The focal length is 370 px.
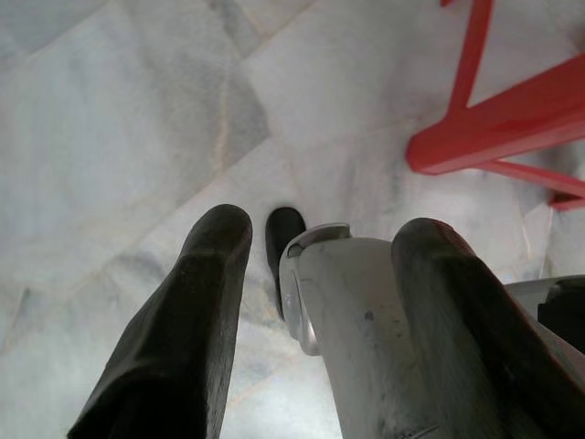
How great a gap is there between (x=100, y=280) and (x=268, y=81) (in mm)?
435

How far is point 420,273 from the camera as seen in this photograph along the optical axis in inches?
3.27

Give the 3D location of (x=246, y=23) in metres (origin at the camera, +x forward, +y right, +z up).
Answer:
(0.623, -0.078, 0.329)

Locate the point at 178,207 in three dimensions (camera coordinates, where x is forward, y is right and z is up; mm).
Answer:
(626, -192, 20)

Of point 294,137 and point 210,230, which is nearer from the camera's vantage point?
point 210,230

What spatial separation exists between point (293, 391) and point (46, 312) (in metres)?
0.436

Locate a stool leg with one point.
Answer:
(512, 120)

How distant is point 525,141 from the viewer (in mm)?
428

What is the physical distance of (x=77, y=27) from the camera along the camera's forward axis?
0.608m

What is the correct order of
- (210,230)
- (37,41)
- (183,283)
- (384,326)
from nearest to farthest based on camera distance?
(183,283) < (210,230) < (384,326) < (37,41)

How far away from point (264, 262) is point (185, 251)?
0.565 metres

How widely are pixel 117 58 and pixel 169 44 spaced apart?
88mm

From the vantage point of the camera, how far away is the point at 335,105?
2.095 ft

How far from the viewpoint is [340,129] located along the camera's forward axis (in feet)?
2.103

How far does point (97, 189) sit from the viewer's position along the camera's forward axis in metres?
0.615

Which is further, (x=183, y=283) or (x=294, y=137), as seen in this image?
(x=294, y=137)

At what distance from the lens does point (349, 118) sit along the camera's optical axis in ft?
2.105

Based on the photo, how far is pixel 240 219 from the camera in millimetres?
99
